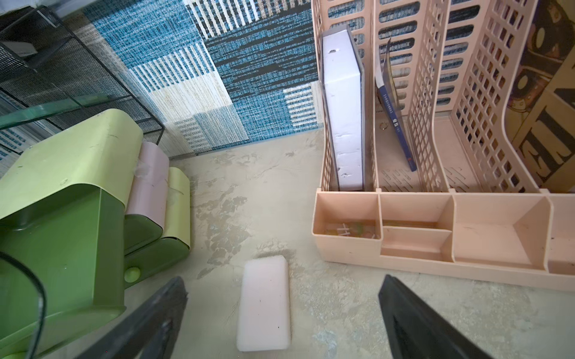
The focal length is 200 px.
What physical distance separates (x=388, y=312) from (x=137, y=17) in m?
0.61

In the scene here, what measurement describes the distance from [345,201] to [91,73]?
66.7cm

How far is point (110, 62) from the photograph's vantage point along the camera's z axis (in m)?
0.48

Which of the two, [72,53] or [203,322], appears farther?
[72,53]

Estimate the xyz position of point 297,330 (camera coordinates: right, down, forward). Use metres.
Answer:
(0.019, 0.198, 0.282)

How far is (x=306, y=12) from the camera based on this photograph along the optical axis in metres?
0.40

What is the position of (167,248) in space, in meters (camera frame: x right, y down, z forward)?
(-0.210, 0.120, 0.367)

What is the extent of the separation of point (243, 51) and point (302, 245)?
0.41 meters

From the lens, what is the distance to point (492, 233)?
0.26m

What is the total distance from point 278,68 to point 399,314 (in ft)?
1.62

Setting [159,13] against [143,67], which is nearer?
[159,13]

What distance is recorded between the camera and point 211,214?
0.46 metres

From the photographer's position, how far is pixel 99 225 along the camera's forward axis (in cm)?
24.0

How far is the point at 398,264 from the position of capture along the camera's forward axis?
275 mm

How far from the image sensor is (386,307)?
0.317ft

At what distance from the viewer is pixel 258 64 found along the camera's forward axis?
0.47 meters

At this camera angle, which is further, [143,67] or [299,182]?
[143,67]

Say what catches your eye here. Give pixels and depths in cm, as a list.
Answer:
- peach desk organizer (466, 235): 26.6 cm
